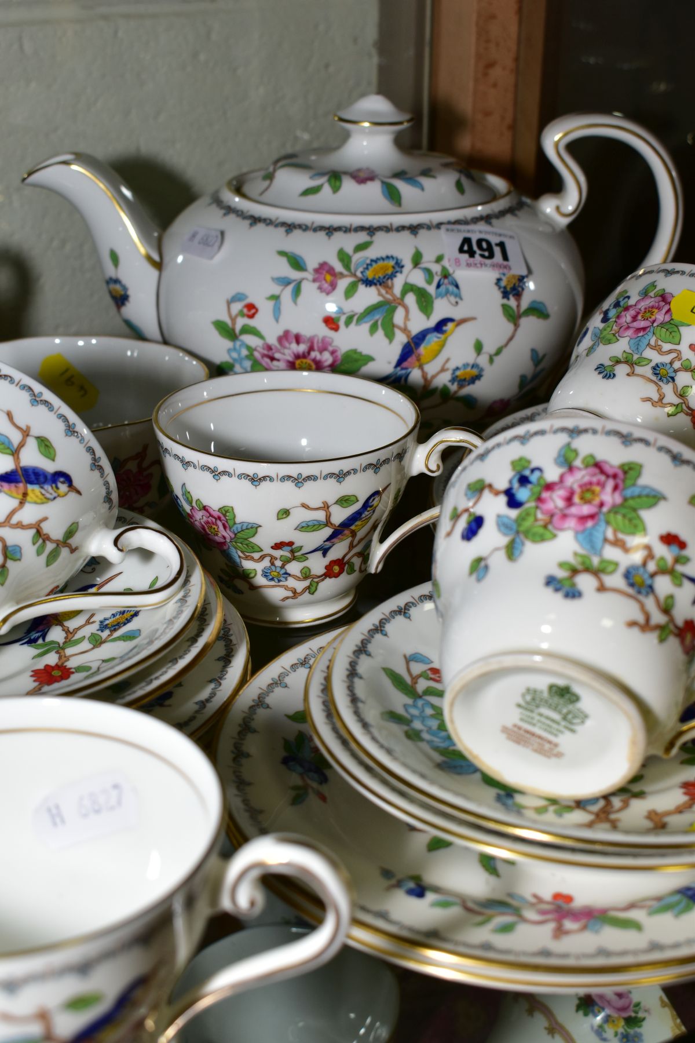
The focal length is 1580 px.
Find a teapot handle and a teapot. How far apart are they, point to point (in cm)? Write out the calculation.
Teapot handle: at (577, 179), depth ≈ 59.8 cm
Teapot: at (368, 262), depth ≈ 55.4 cm
Difference across the image ≈ 8.9 cm
Depth difference = 59.8 - 55.4 = 4.4 cm
Straight-line distance = √(difference across the image² + depth difference²) = √(8.9² + 4.4²) = 9.9 cm
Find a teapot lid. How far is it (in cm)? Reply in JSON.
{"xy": [367, 171], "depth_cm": 58.6}
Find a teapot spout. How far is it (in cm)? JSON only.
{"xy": [112, 234], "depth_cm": 60.4}
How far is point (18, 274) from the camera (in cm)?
65.7
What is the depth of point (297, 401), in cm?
55.9
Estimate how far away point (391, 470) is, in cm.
51.1
